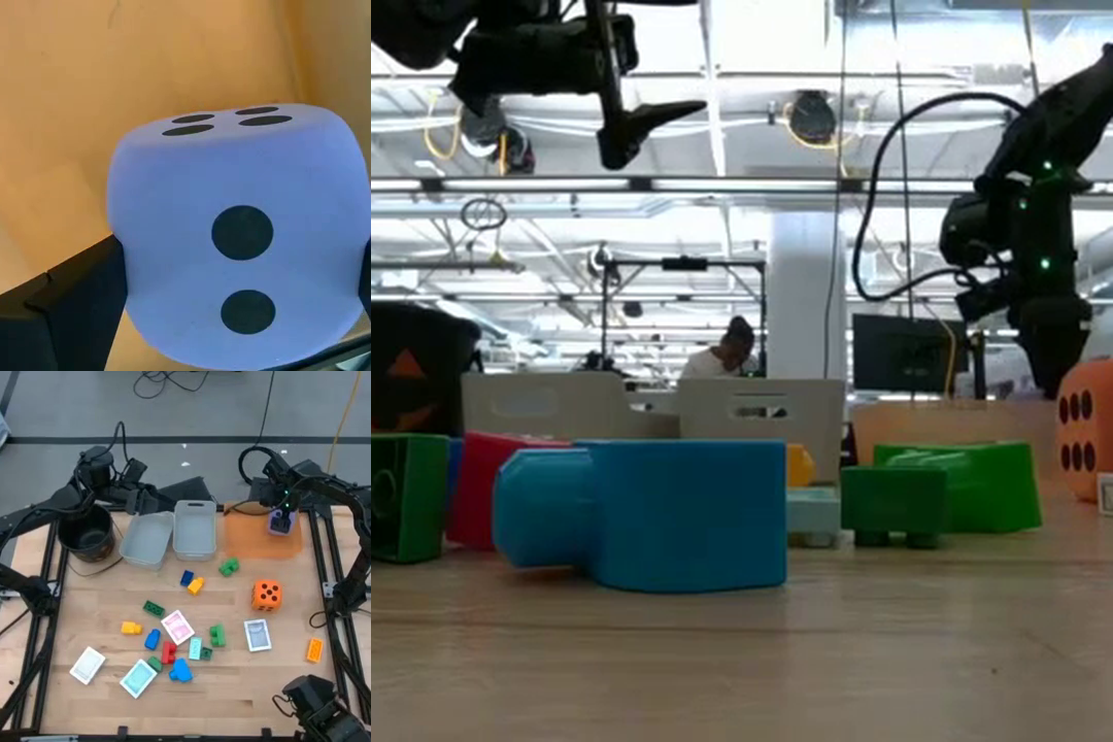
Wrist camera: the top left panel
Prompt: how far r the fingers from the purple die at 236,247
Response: roughly 18 mm

